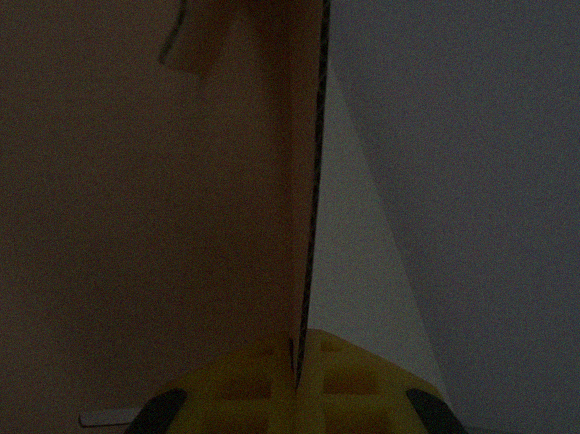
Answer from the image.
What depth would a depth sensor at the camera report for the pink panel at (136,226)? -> 8 cm.
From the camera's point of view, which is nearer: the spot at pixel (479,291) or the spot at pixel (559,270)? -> The spot at pixel (559,270).
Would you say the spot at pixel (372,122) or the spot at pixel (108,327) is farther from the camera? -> The spot at pixel (372,122).
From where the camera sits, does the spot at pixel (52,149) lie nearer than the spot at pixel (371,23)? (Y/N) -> Y.
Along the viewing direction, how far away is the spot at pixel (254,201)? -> 8 cm.
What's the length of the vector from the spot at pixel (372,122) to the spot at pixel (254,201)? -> 41 cm.
